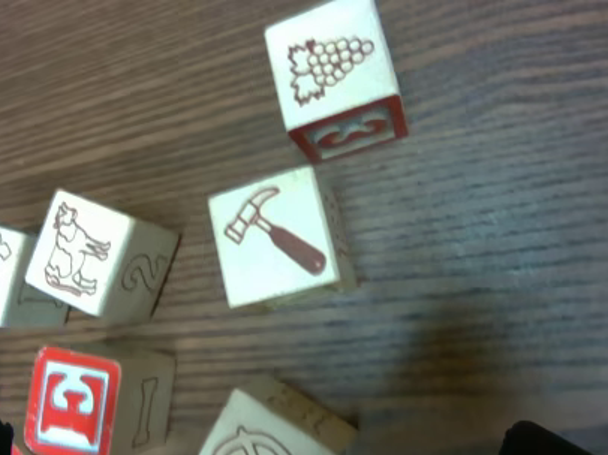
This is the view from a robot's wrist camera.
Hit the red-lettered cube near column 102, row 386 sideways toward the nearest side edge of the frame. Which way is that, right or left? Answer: left
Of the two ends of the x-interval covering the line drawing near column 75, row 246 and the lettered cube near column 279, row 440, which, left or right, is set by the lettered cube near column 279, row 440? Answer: right
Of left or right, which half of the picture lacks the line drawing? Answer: right
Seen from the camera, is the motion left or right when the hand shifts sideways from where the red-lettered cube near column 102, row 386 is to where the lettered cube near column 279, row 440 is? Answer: right
